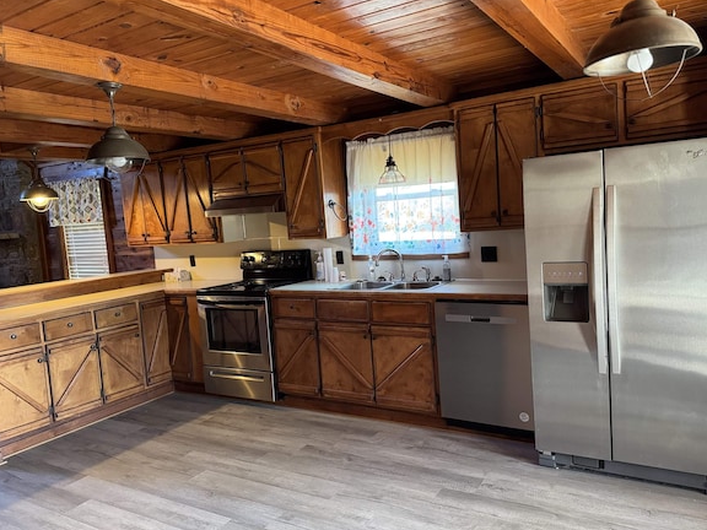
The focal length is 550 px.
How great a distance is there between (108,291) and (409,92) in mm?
3372

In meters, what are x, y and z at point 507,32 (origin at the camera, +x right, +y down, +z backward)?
(0.74, -1.11, -2.62)

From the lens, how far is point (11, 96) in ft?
10.6

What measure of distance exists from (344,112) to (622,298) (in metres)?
2.61

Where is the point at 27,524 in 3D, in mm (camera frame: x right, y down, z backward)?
(-1715, 1366, -2886)

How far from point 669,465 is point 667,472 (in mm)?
68

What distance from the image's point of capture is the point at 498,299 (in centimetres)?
342

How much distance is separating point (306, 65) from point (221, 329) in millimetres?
2613

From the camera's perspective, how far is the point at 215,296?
456 centimetres

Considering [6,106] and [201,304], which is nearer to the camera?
[6,106]

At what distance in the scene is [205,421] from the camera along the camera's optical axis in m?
4.23

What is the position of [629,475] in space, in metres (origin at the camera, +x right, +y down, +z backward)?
(1.49, 1.13, -2.96)

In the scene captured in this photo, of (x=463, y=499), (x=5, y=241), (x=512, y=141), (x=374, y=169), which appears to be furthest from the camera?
(x=5, y=241)

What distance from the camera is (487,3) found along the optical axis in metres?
2.11

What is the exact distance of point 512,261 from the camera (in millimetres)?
3957

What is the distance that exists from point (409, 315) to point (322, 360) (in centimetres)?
84

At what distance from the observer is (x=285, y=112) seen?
3.88 m

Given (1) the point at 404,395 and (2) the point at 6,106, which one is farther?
(1) the point at 404,395

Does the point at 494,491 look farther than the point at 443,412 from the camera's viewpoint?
No

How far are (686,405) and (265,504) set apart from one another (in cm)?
223

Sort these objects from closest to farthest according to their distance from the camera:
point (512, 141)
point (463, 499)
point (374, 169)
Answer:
point (463, 499), point (512, 141), point (374, 169)

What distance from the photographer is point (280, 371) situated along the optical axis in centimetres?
439

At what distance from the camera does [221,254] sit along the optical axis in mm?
5398
